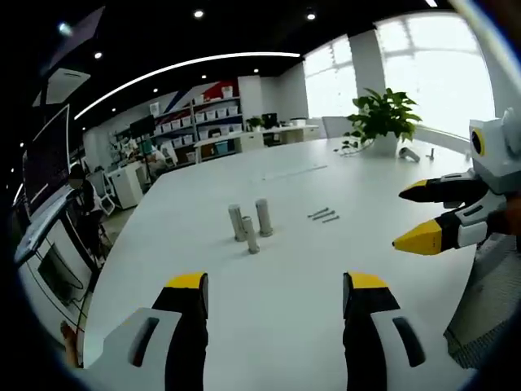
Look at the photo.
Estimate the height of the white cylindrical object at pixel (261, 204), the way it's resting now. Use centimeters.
6.3
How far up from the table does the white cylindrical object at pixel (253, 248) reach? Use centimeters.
6.0
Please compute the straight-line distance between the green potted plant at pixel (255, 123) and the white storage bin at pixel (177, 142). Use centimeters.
270.0
